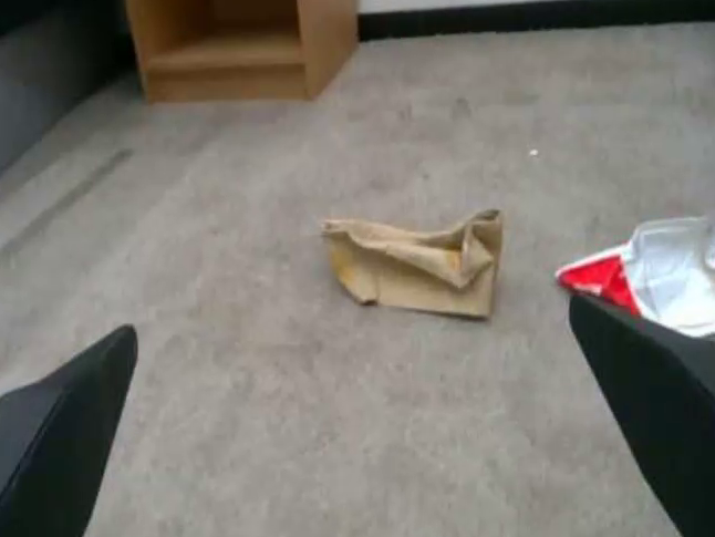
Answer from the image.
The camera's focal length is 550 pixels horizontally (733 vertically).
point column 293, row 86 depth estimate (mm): 1055
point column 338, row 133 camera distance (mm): 917
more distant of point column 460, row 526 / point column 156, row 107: point column 156, row 107
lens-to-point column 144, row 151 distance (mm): 959
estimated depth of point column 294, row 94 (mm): 1060
